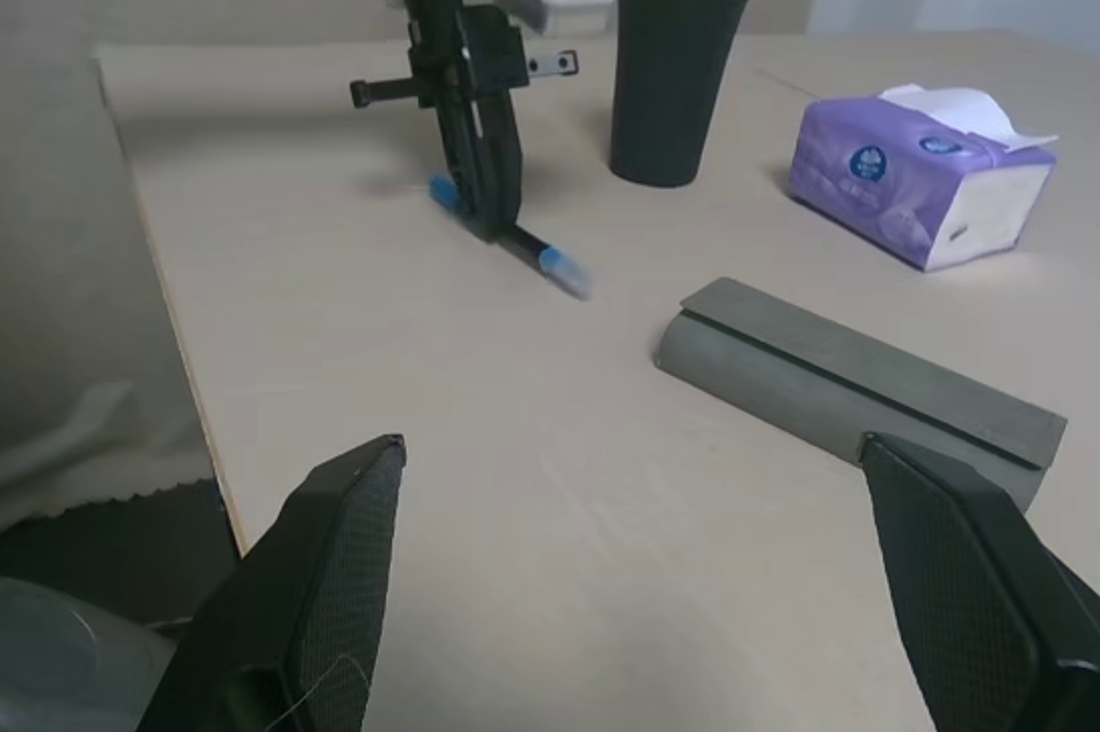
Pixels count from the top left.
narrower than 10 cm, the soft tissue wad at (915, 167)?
No
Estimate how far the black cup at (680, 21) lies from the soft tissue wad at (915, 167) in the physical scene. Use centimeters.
Approximately 16.0 cm.
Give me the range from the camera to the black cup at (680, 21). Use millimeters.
Somewhere near 458 mm.
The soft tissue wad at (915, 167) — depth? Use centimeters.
Approximately 45.3 cm.
